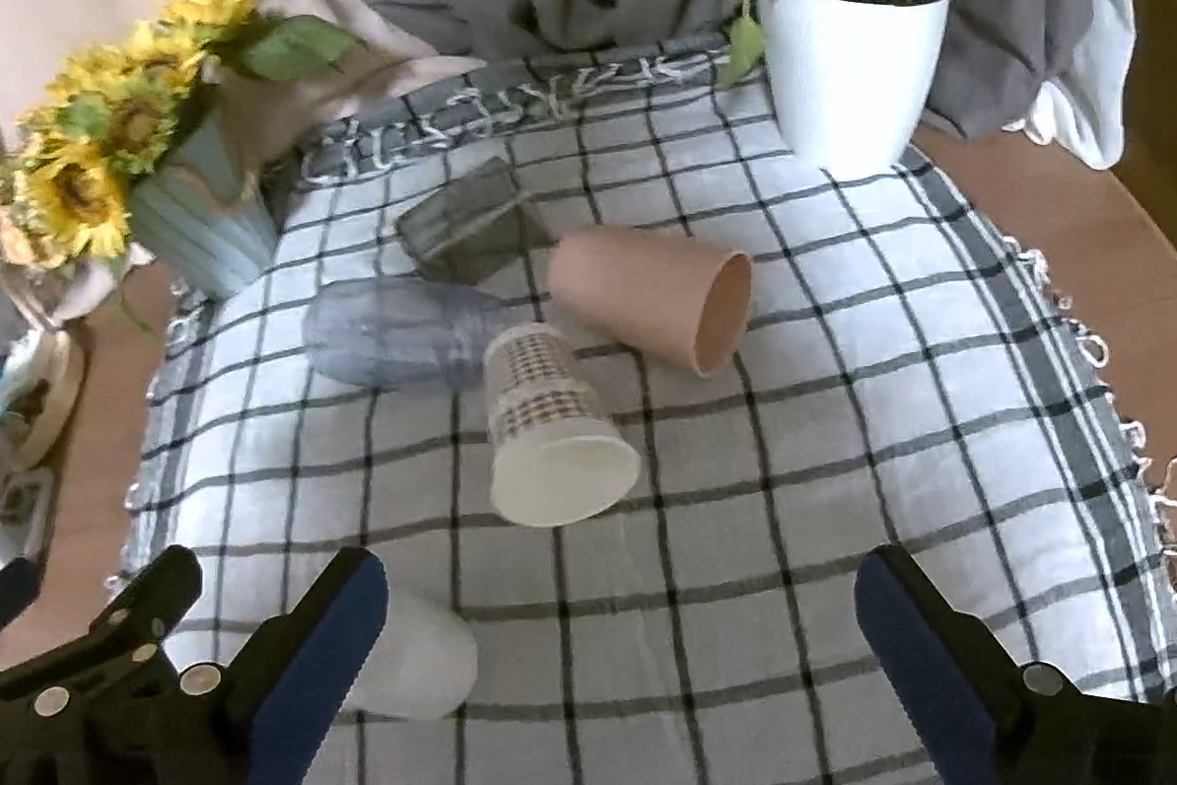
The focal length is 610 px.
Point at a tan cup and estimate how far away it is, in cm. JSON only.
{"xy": [657, 296], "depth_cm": 32.0}
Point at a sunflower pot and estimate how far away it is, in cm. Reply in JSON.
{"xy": [203, 217], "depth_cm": 40.8}
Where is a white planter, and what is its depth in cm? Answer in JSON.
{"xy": [854, 84], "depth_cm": 36.1}
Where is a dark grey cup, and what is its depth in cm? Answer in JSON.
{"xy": [469, 227], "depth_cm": 39.9}
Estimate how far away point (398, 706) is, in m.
0.246
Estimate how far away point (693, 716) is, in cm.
25.6
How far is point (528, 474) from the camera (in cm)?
27.8
